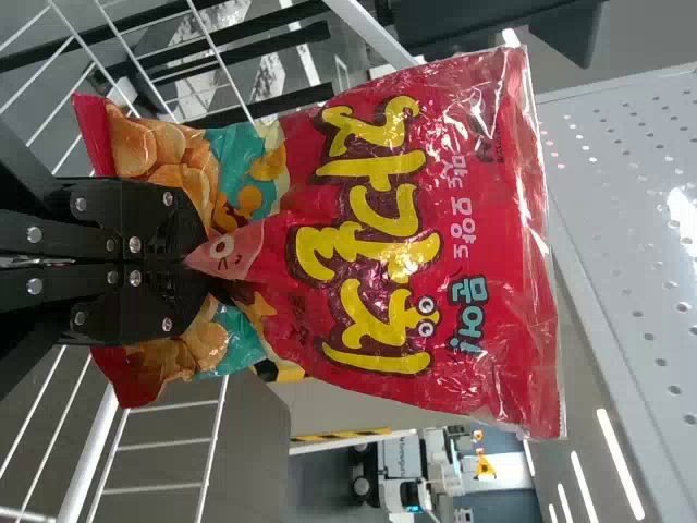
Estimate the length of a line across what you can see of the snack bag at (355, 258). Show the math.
Actual size ≈ 13.4 cm
Endpoints: (205, 272), (545, 241)
Size in the image = sqrt((545 - 205)^2 + (272 - 241)^2) = 341 px
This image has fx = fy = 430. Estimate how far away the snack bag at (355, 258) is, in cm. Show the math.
Depth = focal length * actual size / size in the image = 430 * 13.4 / 341 = 16.9 cm
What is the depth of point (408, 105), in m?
0.170
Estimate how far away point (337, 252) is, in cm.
16.4
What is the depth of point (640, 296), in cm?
26.9
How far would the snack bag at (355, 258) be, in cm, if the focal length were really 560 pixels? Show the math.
Depth = focal length * actual size / size in the image = 560 * 13.4 / 341 = 22.0 cm
